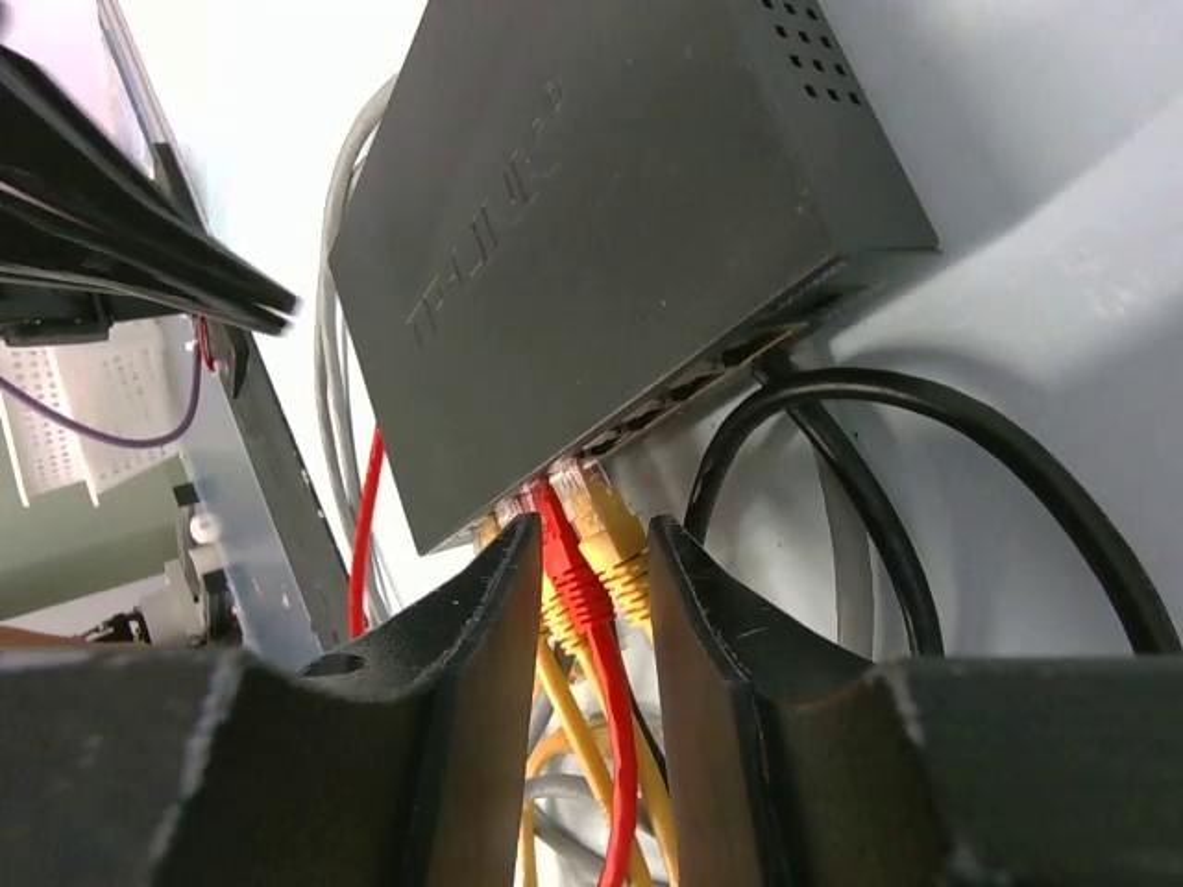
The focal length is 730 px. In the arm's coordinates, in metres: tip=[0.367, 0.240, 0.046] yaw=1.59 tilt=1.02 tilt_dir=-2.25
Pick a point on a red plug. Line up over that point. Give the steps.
Red plug: pixel (570, 555)
Going straight down, the gripper lands at: (598, 528)
Gap right in the image: about -0.007 m
Gap up in the image: about -0.008 m
Image right, in the arm's axes = (cos(yaw), sin(yaw)) = (cos(1.59), sin(1.59)) = (-0.019, 1.000)
Image up, in the arm's axes = (-sin(yaw), cos(yaw)) = (-1.000, -0.019)
Move = gap right * image right + gap up * image up = -0.007 * (-0.019, 1.000) + (-0.008) * (-1.000, -0.019) = (0.008, -0.007) m
Goal = tip + move = (0.367, 0.240) + (0.008, -0.007) = (0.375, 0.233) m
Length of the move = sqrt(0.008^2 + (-0.007)^2) = 0.011 m
Lined up before the move (within 0.02 m)? 0.011 < 0.02, so yes
